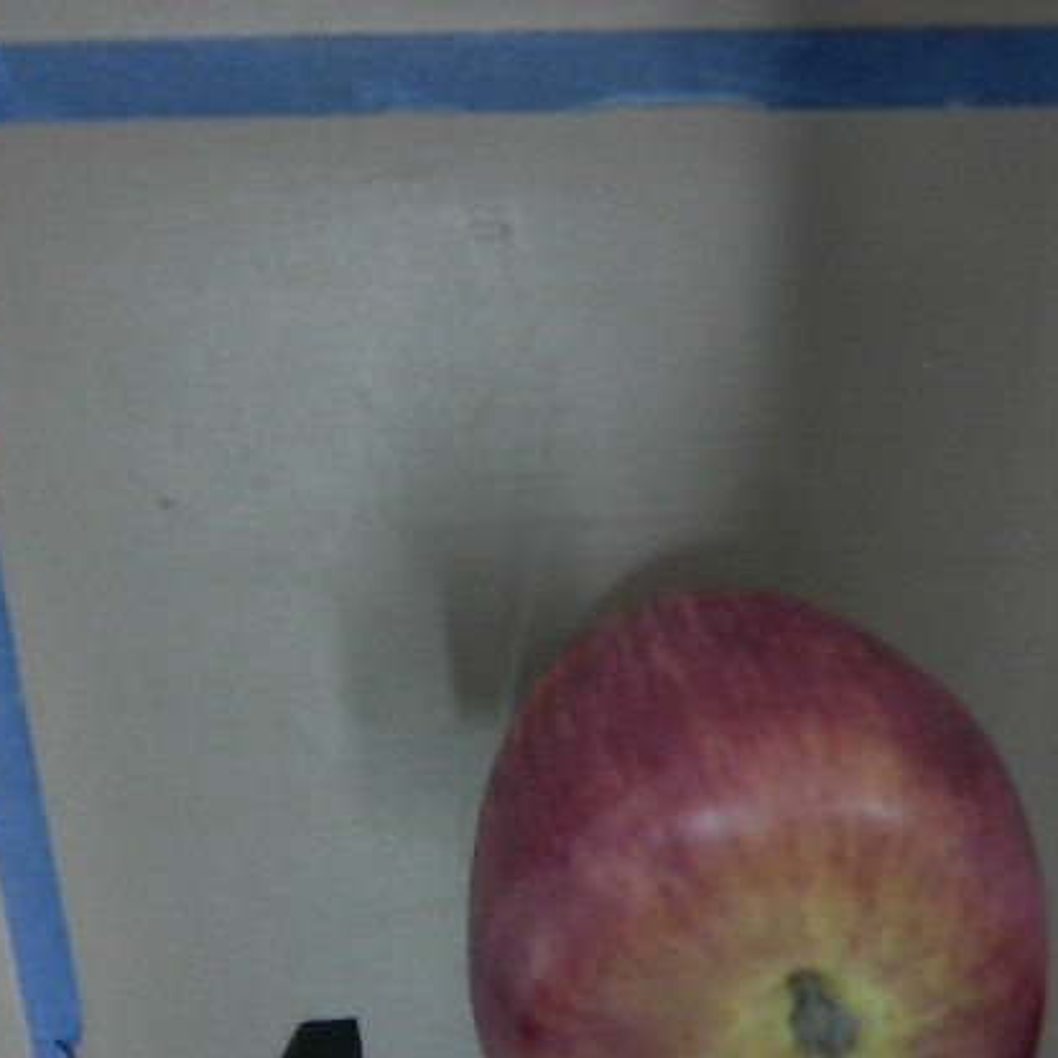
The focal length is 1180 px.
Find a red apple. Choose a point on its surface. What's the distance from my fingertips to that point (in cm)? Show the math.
Where the fingertips would meet: pixel (715, 1040), depth ≈ 16.0 cm
Red apple: pixel (760, 924), depth ≈ 13.6 cm
Ahead = object depth - fingertip depth = 13.6 - 16.0 = -2.4 cm
Right of the fingertips ≈ 0.3 cm
Down from the fingertips ≈ -2.2 cm
Total distance = √(ahead² + right² + down²) = √((-2.4)² + 0.3² + (-2.2)²) = 3.3 cm
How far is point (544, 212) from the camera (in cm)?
14.8
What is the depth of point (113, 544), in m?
0.162
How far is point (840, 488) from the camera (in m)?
0.159
